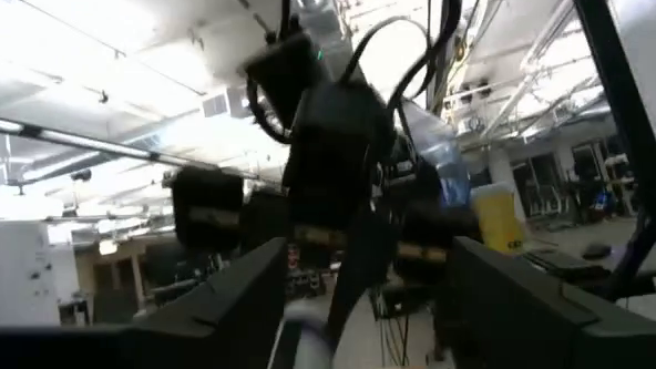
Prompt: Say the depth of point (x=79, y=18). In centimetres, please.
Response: Close to 274.0 centimetres.

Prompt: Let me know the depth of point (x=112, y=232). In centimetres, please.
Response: Approximately 530.2 centimetres.

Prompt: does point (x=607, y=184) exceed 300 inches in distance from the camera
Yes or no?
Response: no

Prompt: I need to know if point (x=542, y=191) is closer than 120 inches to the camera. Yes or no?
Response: no

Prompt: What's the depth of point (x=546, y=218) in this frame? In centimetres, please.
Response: 489.1 centimetres from the camera.

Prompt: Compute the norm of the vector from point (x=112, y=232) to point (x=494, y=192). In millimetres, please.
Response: Estimated: 5651 millimetres.

